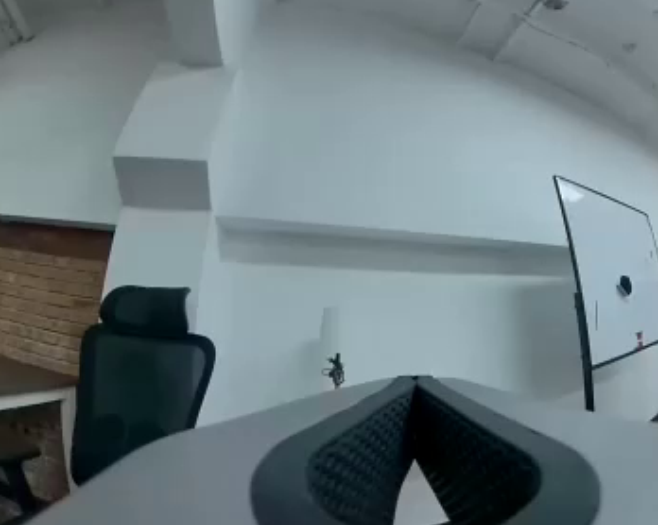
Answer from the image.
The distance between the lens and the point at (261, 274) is 4.3 feet.
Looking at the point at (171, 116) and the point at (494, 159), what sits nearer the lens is the point at (171, 116).
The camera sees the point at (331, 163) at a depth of 4.3 feet.
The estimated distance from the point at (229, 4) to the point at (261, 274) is 4.1 feet.
